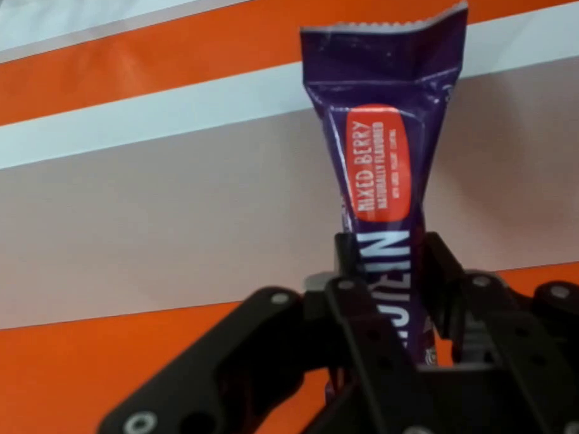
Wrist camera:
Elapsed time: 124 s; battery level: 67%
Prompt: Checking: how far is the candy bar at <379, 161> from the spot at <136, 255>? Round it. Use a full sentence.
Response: In the real scene, the candy bar at <379, 161> and the spot at <136, 255> are separated by 18 cm, point to point.

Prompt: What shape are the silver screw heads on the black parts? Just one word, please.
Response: Round

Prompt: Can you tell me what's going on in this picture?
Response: A black gripper is around a purple-wrapped mixed berry protein bar, above a surface with orange, white and greyish stripes.

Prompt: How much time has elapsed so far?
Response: 124 s

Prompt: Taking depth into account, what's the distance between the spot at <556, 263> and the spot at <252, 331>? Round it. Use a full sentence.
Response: Taking depth into account, the spot at <556, 263> and the spot at <252, 331> are 28 cm apart.

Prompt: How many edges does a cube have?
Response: A cube has twelve edges.

